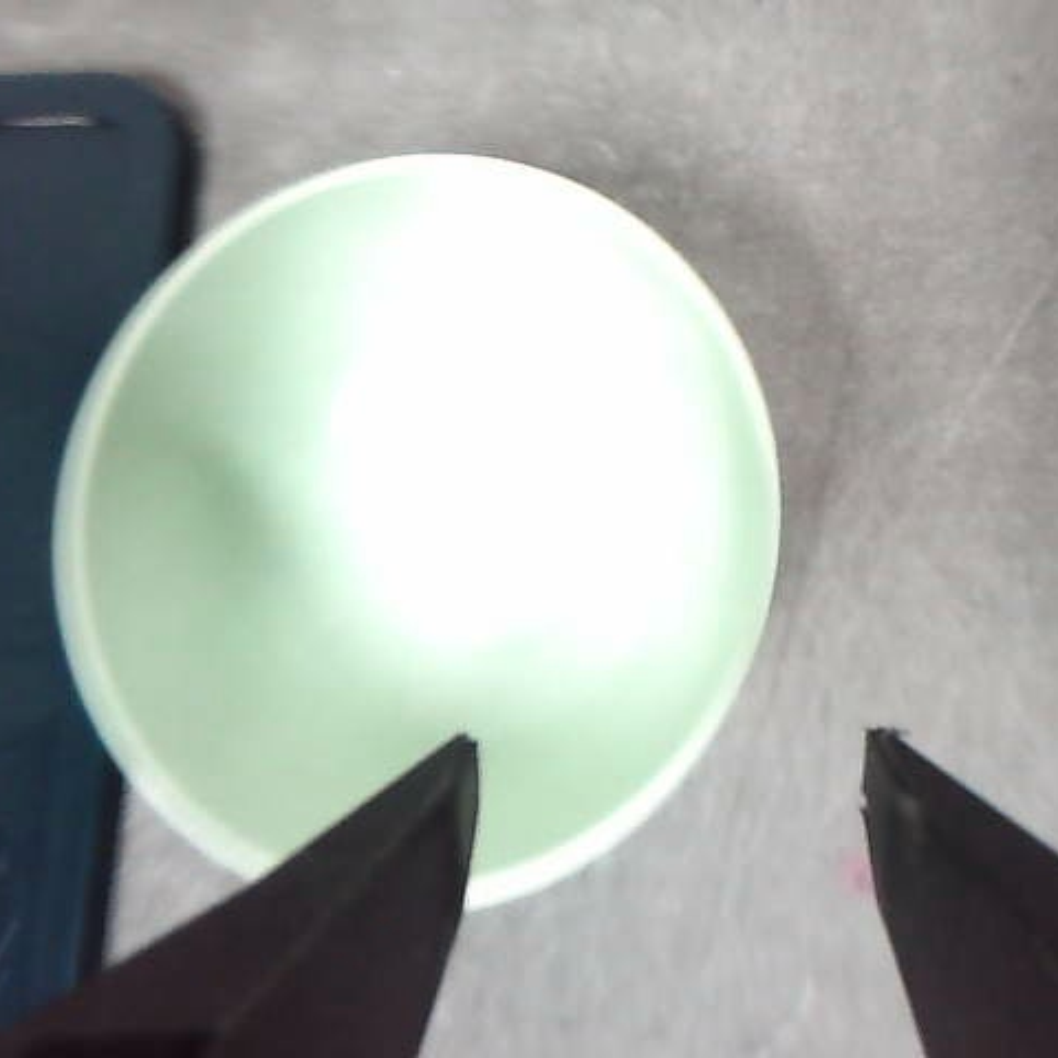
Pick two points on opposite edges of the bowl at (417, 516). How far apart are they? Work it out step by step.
Physical size ≈ 14.4 cm
Edge pixels: (62, 478), (775, 572)
Size in the image = sqrt((775 - 62)^2 + (572 - 478)^2) = 719 px
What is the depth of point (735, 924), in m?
0.220
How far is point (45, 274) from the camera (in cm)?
25.9
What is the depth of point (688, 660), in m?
0.198
